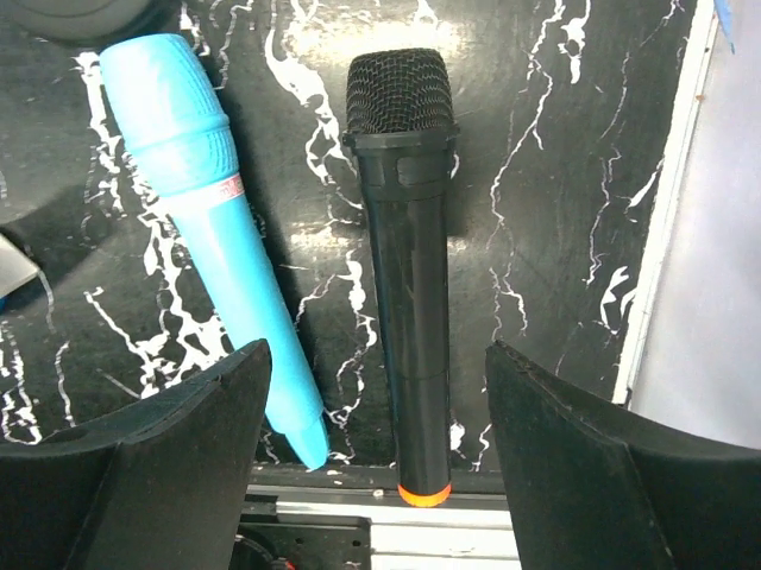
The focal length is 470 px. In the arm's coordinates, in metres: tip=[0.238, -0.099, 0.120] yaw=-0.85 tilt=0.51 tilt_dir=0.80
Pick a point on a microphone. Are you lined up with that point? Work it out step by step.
Microphone: at (173, 121)
Where the gripper would land: (384, 277)
Gap right in the picture ≈ -0.087 m
Gap up in the picture ≈ 0.070 m
Picture right, in the arm's axes = (cos(yaw), sin(yaw)) = (cos(-0.85), sin(-0.85)) = (0.660, -0.751)
Picture up, in the arm's axes = (-sin(yaw), cos(yaw)) = (0.751, 0.660)
Move = gap right * picture right + gap up * picture up = -0.087 * (0.660, -0.751) + 0.070 * (0.751, 0.660) = (-0.005, 0.112) m
Target = tip + move = (0.238, -0.099) + (-0.005, 0.112) = (0.233, 0.013) m
Distance to move = sqrt((-0.005)^2 + 0.112^2) = 0.112 m
Lined up (within 0.02 m)? 0.112 >= 0.02, so no
